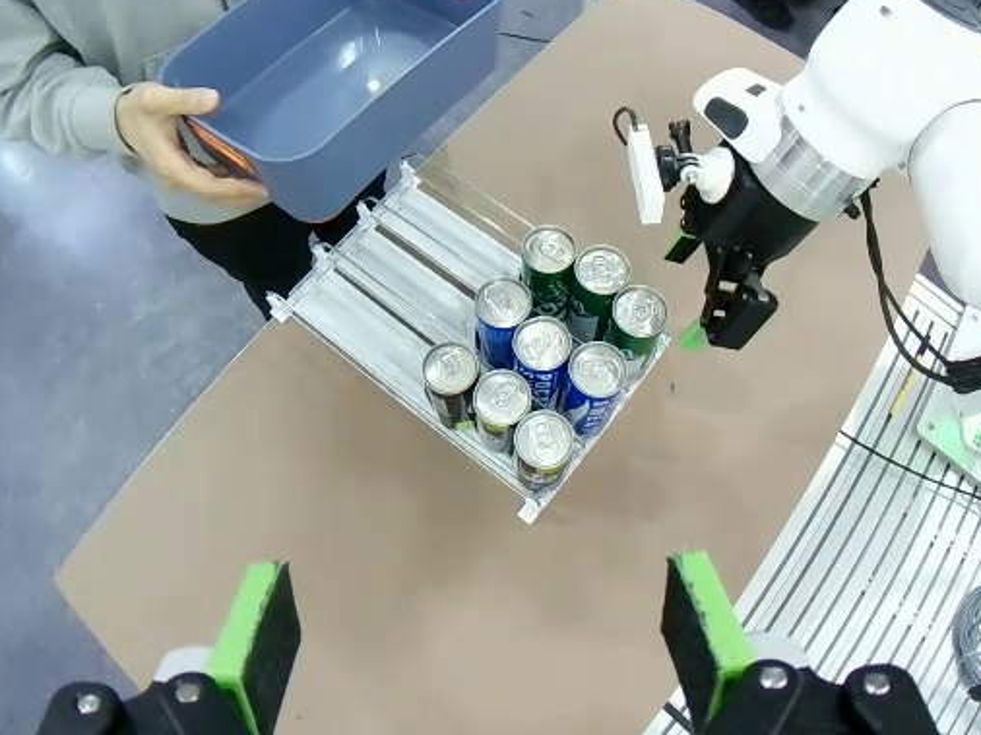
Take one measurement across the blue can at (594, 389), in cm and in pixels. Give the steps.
Real size ≈ 4.5 cm
Edges: (568, 383), (619, 396)
Apparent size = √((619 − 568)² + (396 − 383)²) = 53 px
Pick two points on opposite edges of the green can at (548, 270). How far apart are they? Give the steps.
Real size ≈ 4.3 cm
Edges: (524, 267), (570, 274)
Apparent size = √((570 − 524)² + (274 − 267)²) = 47 px
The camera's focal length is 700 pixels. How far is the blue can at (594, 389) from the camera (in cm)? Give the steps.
Distance = focal length × real size ÷ apparent size = 700 × 4.5 ÷ 53 = 59.4 cm
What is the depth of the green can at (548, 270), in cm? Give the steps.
Distance = focal length × real size ÷ apparent size = 700 × 4.3 ÷ 47 = 64.0 cm
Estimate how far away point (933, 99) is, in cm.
32.8
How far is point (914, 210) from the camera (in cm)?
81.3
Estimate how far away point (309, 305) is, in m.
0.783
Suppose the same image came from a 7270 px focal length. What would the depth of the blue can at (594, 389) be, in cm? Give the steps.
Distance = focal length × real size ÷ apparent size = 7270 × 4.5 ÷ 53 = 617.3 cm
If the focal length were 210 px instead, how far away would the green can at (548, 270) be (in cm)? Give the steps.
Distance = focal length × real size ÷ apparent size = 210 × 4.3 ÷ 47 = 19.2 cm
